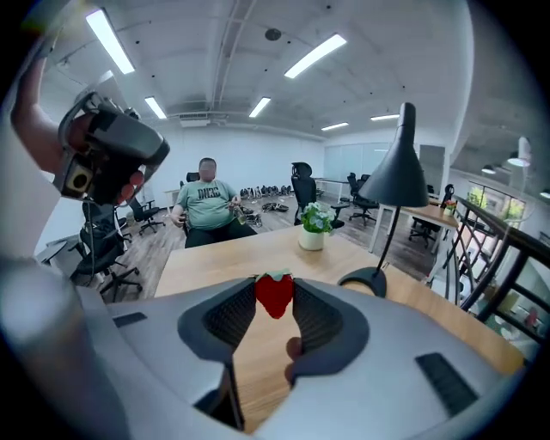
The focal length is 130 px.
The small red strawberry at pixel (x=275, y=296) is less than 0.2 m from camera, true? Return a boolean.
True
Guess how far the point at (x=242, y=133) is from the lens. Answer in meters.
4.48
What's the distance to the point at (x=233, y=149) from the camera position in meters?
4.50
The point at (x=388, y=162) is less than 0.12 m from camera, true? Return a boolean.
False
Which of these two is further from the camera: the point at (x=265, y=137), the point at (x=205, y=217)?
point at (x=265, y=137)
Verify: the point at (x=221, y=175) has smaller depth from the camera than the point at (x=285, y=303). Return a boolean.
False
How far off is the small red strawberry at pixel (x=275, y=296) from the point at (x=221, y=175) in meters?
5.19
